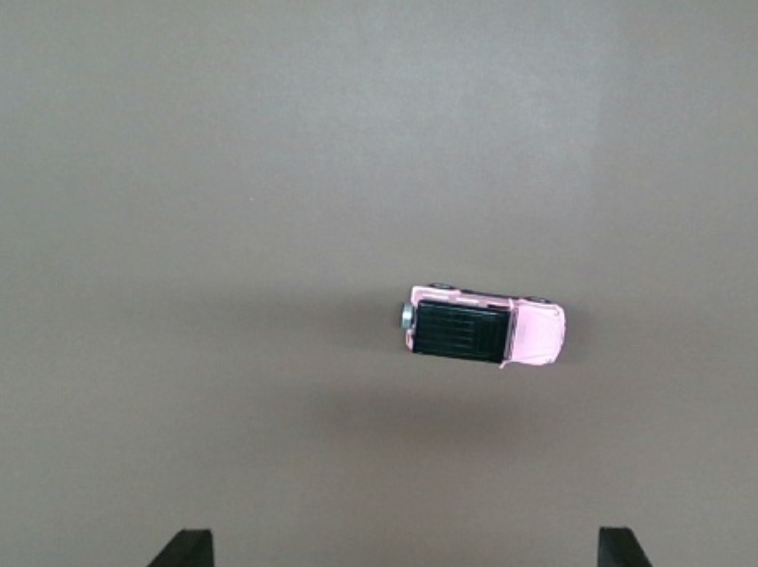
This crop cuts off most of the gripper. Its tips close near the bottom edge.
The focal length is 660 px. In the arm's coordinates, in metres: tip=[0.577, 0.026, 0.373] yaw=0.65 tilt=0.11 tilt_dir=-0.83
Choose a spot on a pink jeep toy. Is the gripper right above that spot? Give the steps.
Pink jeep toy: pixel (448, 322)
Spot straight below the gripper: (430, 288)
Gap right in the picture ≈ 0.014 m
Gap up in the picture ≈ -0.022 m
Picture right, in the arm's axes = (cos(yaw), sin(yaw)) = (cos(0.65), sin(0.65)) = (0.796, 0.605)
Picture up, in the arm's axes = (-sin(yaw), cos(yaw)) = (-0.605, 0.796)
Move = gap right × picture right + gap up × picture up = 0.014 × (0.796, 0.605) + (-0.022) × (-0.605, 0.796) = (0.024, -0.009) m
Goal = tip + move = (0.577, 0.026) + (0.024, -0.009) = (0.601, 0.017) m
Distance to move = √(0.024² + (-0.009)²) = 0.026 m
Lined up (within 0.02 m)? 0.026 ≥ 0.02, so no
